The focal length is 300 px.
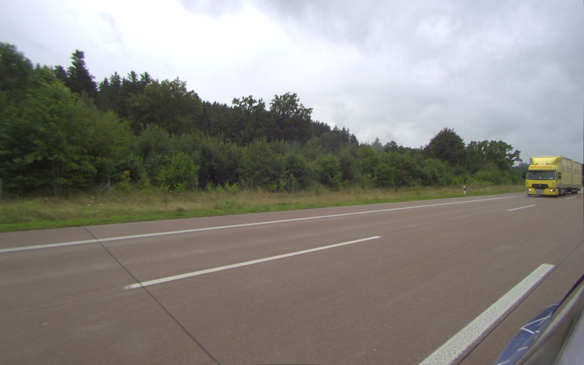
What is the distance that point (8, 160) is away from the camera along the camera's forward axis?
770 inches

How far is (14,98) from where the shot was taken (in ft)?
75.3

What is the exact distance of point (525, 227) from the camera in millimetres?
9698

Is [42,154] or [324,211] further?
[42,154]

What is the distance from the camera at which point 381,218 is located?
1170 cm

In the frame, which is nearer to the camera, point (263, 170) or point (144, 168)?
point (144, 168)

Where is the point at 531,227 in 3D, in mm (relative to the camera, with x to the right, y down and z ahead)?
(7731, 1474, 9585)

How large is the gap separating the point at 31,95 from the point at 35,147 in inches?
294

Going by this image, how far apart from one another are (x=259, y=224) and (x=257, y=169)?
25.6 m

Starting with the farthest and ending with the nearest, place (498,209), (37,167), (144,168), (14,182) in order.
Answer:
(144,168) → (37,167) → (14,182) → (498,209)

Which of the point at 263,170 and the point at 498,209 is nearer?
the point at 498,209

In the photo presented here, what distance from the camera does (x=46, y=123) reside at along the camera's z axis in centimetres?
1958

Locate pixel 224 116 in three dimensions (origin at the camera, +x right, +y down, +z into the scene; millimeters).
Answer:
(-14818, -13881, 69768)

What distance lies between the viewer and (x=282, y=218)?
1131 cm

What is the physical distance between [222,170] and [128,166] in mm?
10871

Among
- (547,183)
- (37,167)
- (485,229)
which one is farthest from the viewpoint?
(547,183)

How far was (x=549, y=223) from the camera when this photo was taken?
1074 cm

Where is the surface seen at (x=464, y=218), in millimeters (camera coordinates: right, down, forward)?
(6720, 1461, 11506)

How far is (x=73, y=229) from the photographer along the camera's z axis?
8740 millimetres

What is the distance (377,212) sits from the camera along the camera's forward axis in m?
13.8

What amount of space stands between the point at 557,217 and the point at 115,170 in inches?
1057

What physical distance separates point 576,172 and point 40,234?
4775cm

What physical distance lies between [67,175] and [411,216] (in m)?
20.9
